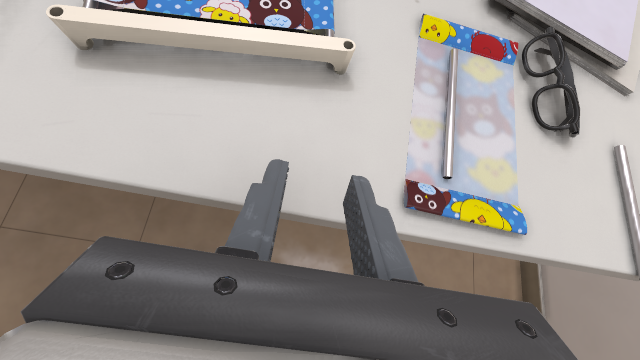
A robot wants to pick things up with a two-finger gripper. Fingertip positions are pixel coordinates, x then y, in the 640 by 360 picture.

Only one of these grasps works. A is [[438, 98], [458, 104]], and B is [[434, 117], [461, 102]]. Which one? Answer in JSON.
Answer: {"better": "A", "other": "slips"}

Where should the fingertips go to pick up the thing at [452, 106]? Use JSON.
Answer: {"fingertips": [[435, 107], [460, 114]]}

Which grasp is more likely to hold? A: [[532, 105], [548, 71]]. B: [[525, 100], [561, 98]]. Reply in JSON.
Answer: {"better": "B", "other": "finger_hits_object"}

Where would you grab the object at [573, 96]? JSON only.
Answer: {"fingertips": [[518, 75], [562, 100]]}

